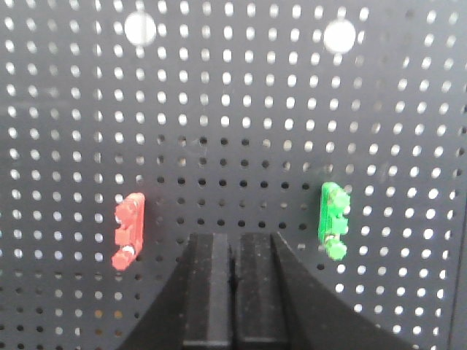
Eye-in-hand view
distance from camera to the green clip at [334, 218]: 0.26 metres.
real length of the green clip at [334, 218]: 0.06 metres.
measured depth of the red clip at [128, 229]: 0.26 metres.
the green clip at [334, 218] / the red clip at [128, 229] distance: 0.15 metres.
